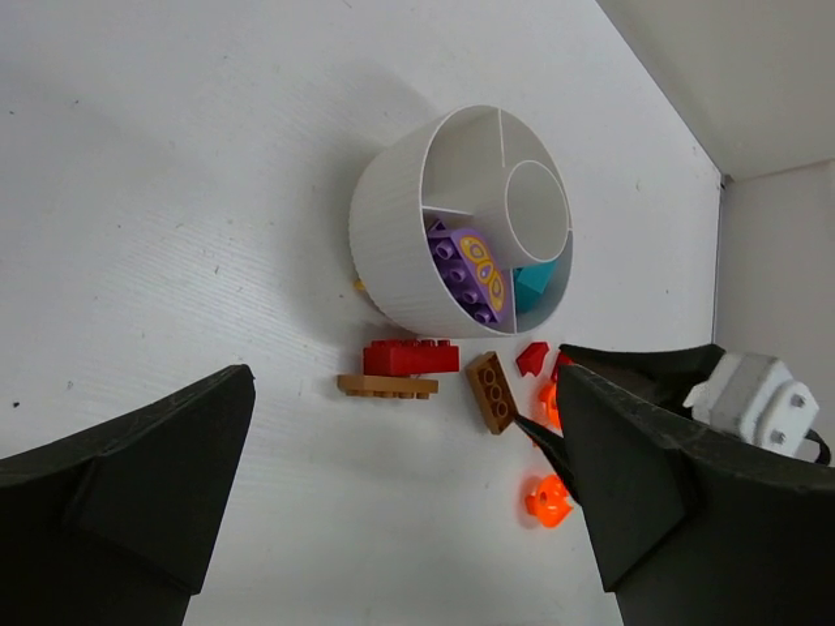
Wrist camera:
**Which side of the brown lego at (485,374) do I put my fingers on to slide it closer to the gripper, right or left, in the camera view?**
Right

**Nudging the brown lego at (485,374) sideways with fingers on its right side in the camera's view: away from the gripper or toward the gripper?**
Toward the gripper

